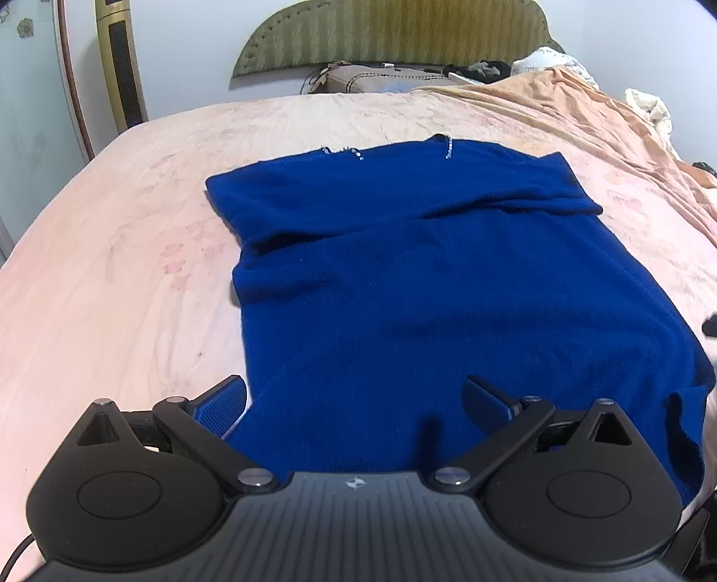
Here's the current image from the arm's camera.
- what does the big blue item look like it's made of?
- It looks like soft woven or knitted fabric.
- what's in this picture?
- A deep blue garment is spread out on a bed with a pale pink sheet, with an open two-fingered gripper in the foreground and a padded headboard at the back.
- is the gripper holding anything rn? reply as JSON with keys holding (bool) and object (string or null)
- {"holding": false, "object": null}
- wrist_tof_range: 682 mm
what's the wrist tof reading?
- 682 mm
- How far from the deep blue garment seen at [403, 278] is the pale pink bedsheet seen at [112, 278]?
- ~26.3cm.
